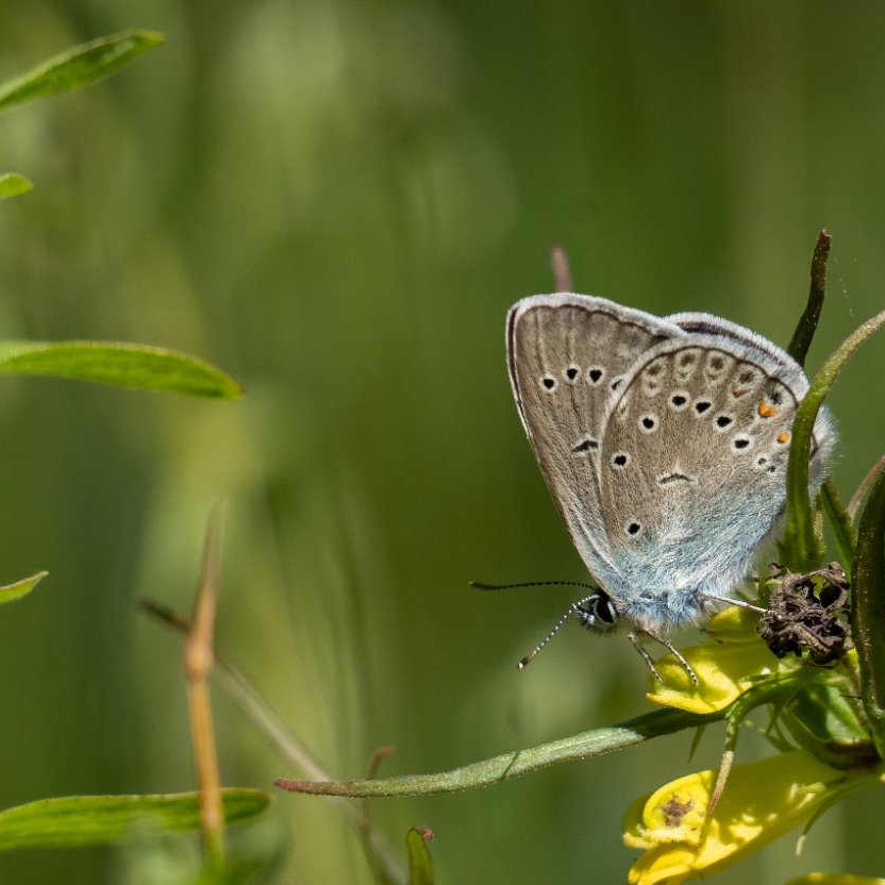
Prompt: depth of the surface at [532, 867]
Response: About 15 centimeters.

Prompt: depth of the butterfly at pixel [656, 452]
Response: About 14 centimeters.

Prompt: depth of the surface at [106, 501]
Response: About 17 centimeters.

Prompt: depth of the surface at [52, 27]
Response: About 16 centimeters.

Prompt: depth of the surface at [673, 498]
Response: About 14 centimeters.

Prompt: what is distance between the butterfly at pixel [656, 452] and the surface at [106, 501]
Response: Roughly 5 centimeters.

